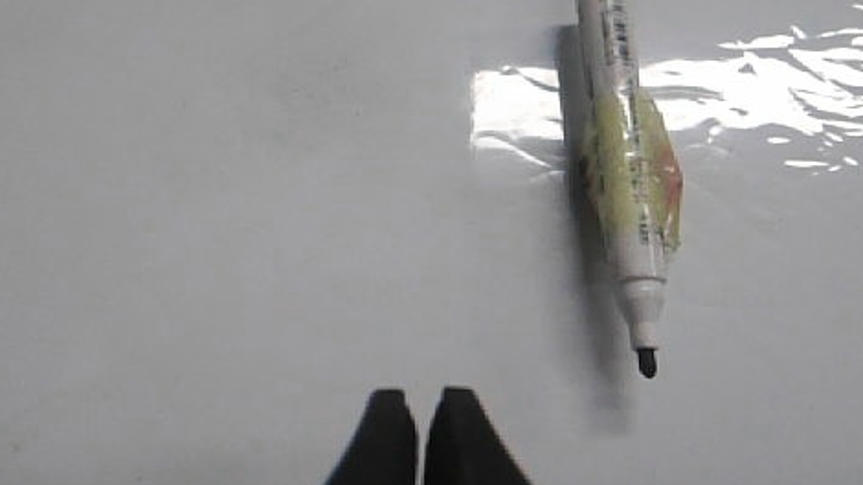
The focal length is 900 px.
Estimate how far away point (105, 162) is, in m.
0.28
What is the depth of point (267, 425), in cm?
25.5
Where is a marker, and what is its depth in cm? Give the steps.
Pixel: (634, 179)
Edges: (589, 175), (671, 154)
Size in the image = sqrt((671 - 589)**2 + (175 - 154)**2) = 85 px
Actual size ~ 2.6 cm
Depth = focal length * actual size / size in the image = 900 * 2.6 / 85 = 27.5 cm
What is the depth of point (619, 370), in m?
0.26
